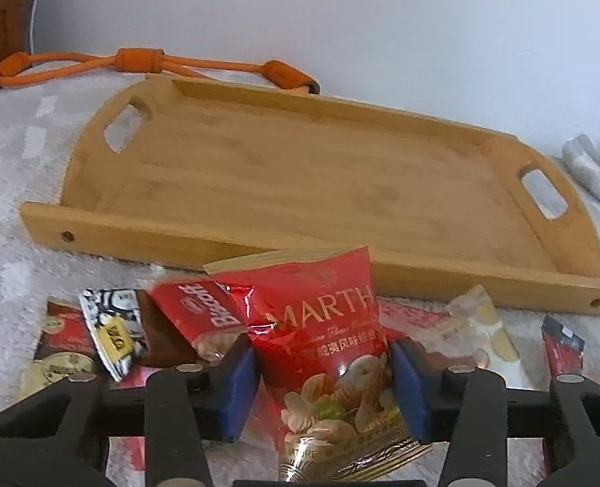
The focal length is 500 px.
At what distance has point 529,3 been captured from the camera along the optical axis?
0.501 meters

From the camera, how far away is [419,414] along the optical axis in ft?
0.338

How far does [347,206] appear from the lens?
336mm

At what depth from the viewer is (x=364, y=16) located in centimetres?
56.7

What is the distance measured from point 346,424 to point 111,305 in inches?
5.09

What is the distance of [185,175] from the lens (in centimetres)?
33.5

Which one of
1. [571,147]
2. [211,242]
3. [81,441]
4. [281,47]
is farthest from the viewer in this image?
[281,47]

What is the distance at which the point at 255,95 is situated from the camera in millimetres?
459

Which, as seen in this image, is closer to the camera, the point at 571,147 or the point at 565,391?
the point at 565,391

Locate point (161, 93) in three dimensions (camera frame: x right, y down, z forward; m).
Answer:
(-0.126, -0.134, 0.421)

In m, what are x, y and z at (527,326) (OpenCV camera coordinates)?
(0.135, 0.051, 0.272)

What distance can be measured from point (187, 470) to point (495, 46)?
60.4 cm

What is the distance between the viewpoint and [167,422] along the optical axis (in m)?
0.082

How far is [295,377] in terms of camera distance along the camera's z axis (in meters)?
0.142

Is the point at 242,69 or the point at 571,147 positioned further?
the point at 242,69

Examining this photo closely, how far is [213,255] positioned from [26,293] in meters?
0.106

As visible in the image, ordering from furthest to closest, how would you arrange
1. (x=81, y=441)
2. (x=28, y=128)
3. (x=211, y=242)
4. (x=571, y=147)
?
(x=571, y=147) → (x=28, y=128) → (x=211, y=242) → (x=81, y=441)

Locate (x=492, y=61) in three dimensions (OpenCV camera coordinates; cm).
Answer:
(23.6, -22.5, 55.3)

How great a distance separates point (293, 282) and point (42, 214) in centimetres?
17.0

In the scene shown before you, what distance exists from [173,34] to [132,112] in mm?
311

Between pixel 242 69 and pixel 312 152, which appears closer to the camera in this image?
pixel 312 152

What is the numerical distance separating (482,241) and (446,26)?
1.140ft

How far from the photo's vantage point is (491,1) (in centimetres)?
51.4
